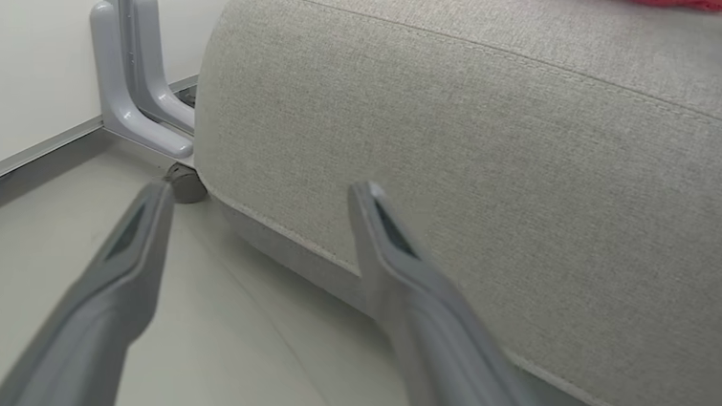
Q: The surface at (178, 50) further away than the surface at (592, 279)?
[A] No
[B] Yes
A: B
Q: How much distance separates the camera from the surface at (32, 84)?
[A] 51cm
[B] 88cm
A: A
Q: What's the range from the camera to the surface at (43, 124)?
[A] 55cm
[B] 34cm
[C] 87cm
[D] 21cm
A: A
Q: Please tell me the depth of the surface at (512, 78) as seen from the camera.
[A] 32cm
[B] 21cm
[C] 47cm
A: A
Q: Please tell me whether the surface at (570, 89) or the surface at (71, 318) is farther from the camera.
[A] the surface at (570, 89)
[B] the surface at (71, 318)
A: A
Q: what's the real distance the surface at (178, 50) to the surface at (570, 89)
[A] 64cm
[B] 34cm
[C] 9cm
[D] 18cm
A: A
